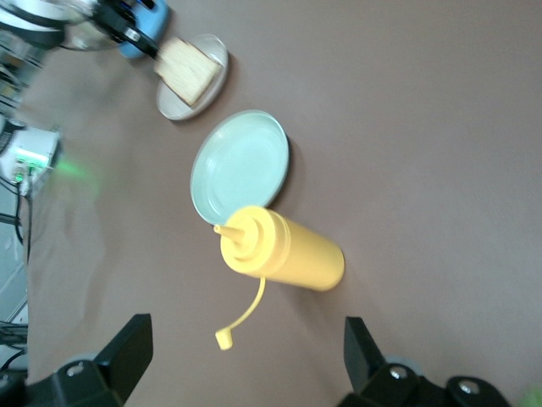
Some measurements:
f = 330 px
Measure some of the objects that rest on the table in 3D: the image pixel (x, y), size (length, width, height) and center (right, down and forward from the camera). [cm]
- yellow squeeze bottle: [257, 242], [11.3, 5.2, 18.4], [1.7, 8.0, 33.3] cm

